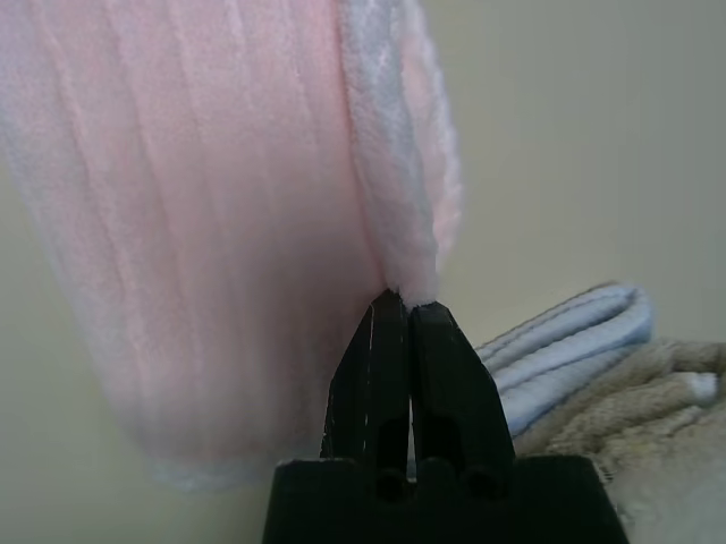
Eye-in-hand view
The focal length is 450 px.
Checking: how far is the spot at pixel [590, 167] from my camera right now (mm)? 205
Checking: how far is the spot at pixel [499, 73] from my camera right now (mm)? 170
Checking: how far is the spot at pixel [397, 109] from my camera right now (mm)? 129
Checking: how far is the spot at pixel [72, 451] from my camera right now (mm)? 122
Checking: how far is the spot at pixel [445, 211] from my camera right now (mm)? 153
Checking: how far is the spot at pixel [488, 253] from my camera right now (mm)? 184
